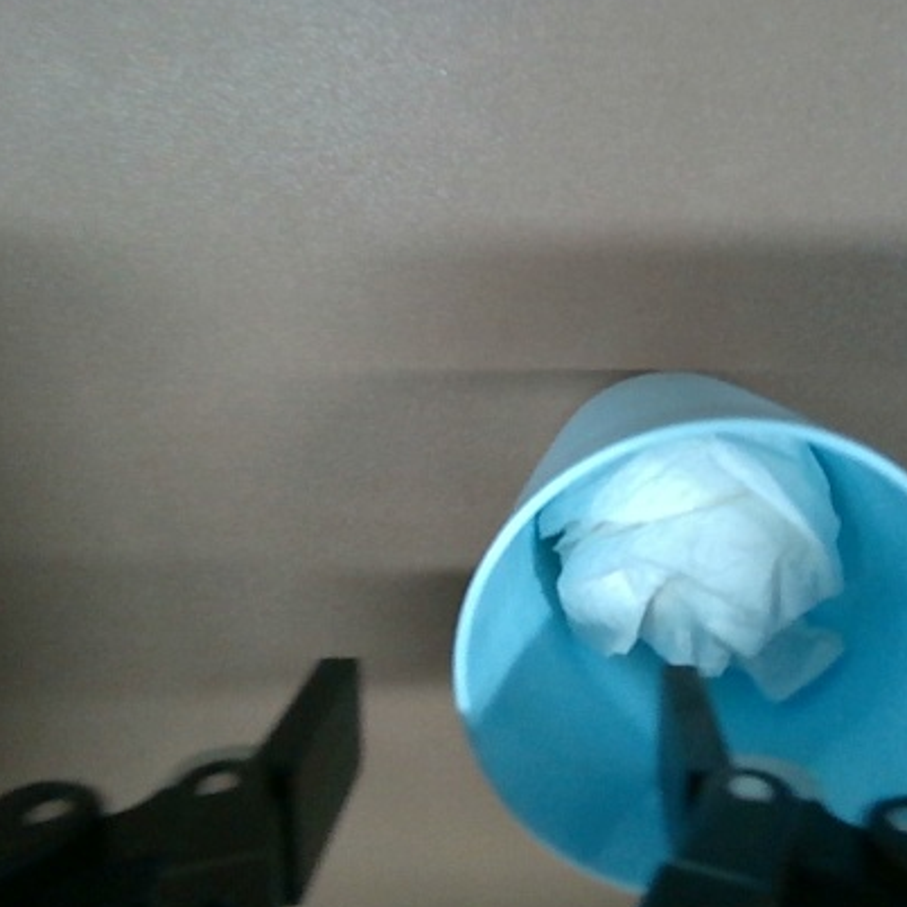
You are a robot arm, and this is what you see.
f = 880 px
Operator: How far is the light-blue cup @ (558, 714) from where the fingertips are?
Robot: 1.6 centimeters.
